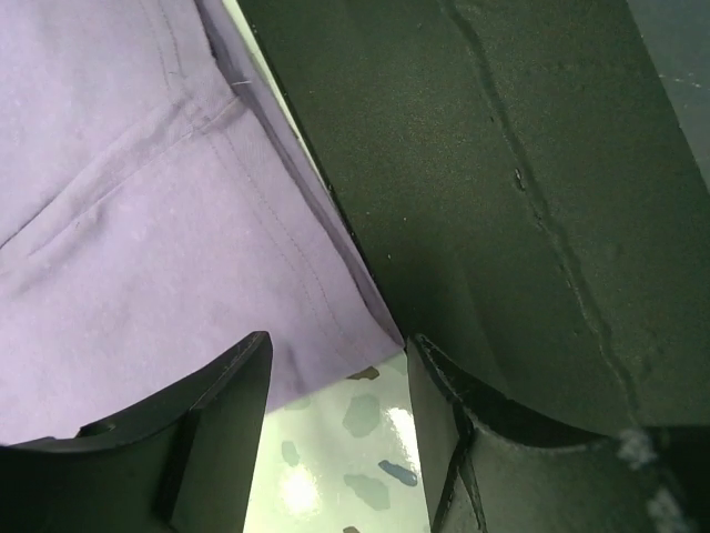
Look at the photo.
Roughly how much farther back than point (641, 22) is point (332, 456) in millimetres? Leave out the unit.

39

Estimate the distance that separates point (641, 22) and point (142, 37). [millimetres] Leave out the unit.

174

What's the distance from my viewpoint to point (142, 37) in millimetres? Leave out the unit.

164

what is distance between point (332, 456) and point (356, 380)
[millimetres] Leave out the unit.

34

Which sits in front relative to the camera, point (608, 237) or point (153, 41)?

point (608, 237)

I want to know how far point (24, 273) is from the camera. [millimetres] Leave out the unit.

185

